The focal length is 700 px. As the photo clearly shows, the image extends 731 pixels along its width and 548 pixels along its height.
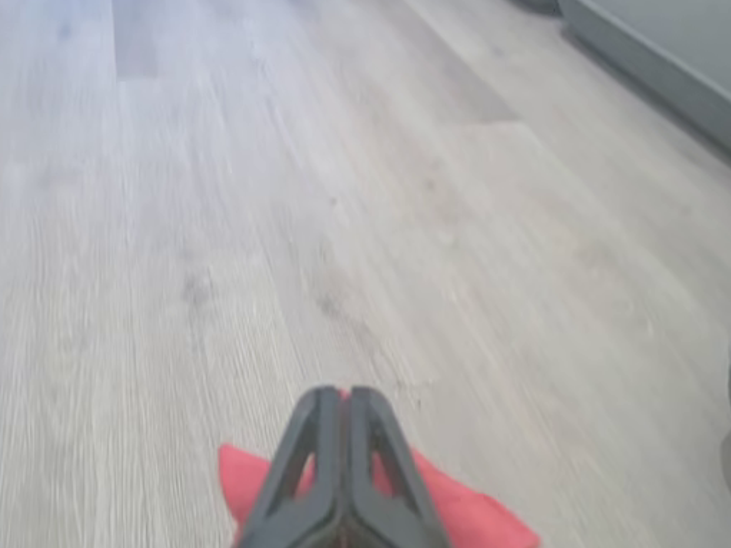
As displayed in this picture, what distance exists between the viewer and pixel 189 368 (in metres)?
0.807

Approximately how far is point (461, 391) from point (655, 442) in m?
0.219

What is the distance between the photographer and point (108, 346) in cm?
83.0

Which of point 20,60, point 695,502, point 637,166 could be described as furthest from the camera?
point 20,60

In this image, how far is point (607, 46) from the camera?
1.535 m

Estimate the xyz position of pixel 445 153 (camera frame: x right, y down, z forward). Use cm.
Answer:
(13.9, -21.1, 125.1)

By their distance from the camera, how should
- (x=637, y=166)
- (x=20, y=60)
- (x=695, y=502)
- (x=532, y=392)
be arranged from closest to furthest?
(x=695, y=502) → (x=532, y=392) → (x=637, y=166) → (x=20, y=60)

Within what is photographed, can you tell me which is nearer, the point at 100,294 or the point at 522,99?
the point at 100,294

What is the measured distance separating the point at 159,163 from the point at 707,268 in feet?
2.851

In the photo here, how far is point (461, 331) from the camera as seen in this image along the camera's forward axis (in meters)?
0.884

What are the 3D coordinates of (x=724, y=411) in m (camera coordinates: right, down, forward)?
(0.414, 0.159, 0.793)

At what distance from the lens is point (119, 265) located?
0.952 m

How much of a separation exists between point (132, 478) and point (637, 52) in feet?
4.114

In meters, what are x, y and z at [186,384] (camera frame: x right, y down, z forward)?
(-0.205, 0.126, 0.788)

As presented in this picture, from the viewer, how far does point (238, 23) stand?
1.704 m

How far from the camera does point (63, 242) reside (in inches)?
38.87

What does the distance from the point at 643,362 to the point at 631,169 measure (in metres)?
0.497

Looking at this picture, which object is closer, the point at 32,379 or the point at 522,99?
the point at 32,379

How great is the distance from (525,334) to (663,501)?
26.6 centimetres

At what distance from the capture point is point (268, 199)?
1102 millimetres

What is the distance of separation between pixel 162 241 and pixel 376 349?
367 mm

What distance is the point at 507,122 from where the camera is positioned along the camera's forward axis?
135.1cm

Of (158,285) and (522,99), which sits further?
(522,99)
